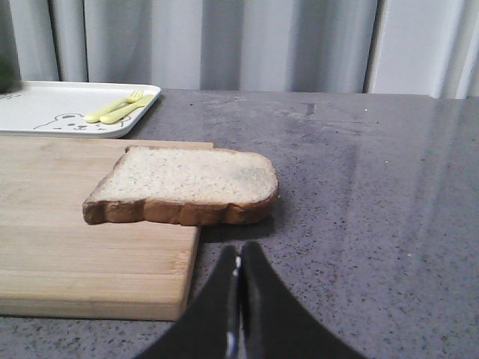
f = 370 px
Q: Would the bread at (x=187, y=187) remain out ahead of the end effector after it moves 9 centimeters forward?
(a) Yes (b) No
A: a
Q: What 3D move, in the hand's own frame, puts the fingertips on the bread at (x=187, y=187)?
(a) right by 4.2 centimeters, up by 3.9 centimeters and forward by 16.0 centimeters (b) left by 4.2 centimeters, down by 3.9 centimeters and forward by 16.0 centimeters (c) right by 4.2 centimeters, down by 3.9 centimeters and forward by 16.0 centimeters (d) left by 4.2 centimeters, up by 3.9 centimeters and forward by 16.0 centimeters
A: b
